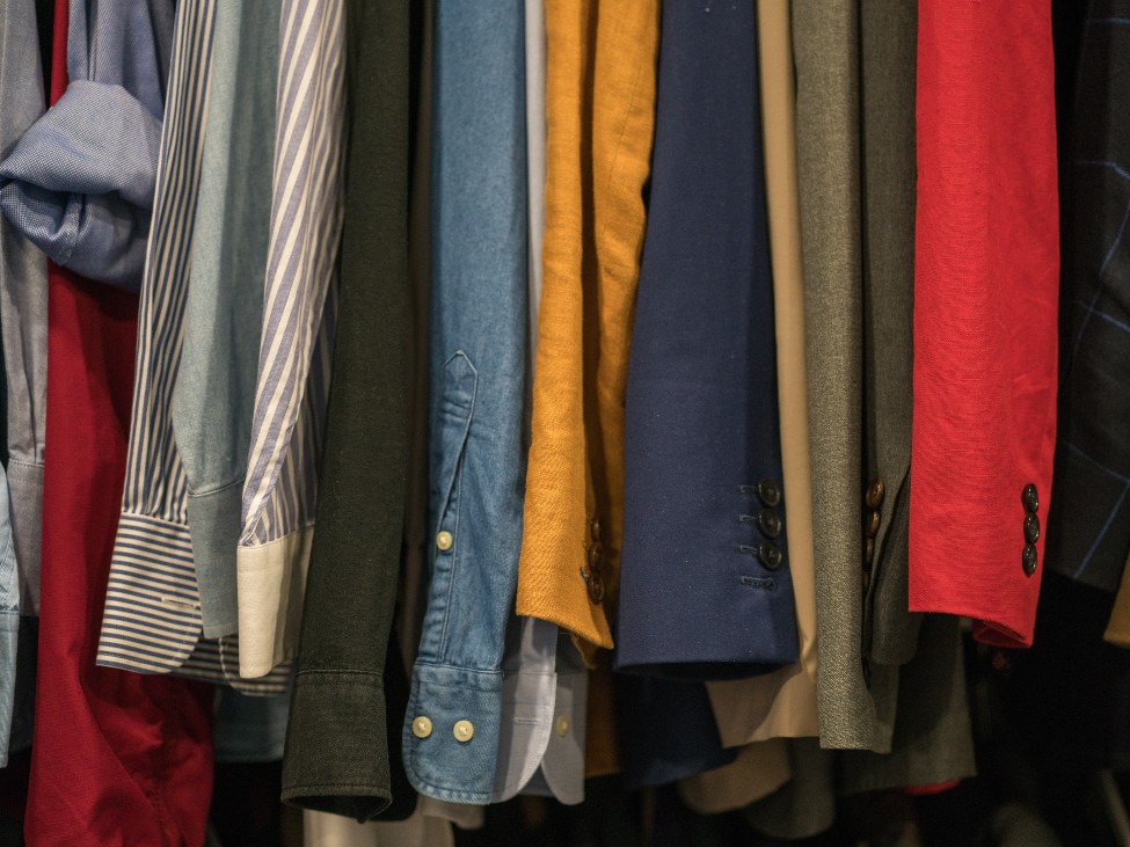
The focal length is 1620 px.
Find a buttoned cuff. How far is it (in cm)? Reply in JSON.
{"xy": [337, 745], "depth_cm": 80.8}
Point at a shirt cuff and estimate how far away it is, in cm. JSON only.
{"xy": [86, 183], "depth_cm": 85.1}
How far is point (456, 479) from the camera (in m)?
0.86
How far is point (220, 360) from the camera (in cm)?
86.2
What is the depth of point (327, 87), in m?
0.86
